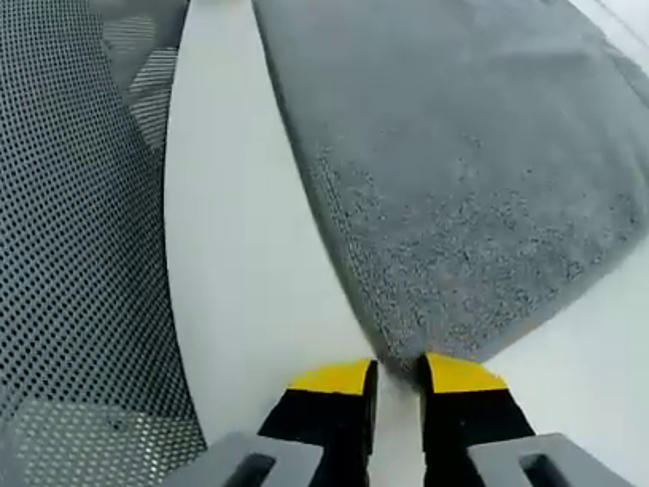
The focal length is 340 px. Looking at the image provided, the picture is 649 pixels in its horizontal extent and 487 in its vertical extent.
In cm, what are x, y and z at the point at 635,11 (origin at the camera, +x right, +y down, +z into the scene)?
(53.8, -41.0, 29.0)

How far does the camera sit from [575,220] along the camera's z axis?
0.143 meters

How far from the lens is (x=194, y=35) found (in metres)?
0.221

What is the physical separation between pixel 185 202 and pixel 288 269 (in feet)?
0.213

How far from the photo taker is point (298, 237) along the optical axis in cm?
14.9

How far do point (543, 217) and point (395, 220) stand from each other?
79 mm

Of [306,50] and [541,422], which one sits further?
[306,50]

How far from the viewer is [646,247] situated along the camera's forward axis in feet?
0.437

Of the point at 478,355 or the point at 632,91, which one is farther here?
the point at 632,91

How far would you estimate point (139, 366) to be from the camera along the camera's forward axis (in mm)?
121

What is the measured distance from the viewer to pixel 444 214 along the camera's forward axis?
14.8 centimetres

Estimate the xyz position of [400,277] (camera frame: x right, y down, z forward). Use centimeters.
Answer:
(3.1, 1.5, 13.9)

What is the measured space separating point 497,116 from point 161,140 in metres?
0.205

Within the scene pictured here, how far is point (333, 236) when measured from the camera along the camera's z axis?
148 mm

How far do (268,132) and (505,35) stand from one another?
21.0 centimetres

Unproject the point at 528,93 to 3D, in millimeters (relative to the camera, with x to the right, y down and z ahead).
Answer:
(135, -101, 180)

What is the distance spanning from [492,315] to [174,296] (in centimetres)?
14.0

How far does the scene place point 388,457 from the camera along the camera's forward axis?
0.112 m

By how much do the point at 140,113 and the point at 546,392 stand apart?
266mm

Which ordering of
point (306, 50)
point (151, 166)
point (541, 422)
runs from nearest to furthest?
point (541, 422) < point (151, 166) < point (306, 50)

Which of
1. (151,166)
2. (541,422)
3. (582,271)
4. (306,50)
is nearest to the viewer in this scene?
(541,422)

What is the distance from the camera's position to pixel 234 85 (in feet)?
0.627

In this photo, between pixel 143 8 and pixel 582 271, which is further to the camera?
pixel 143 8
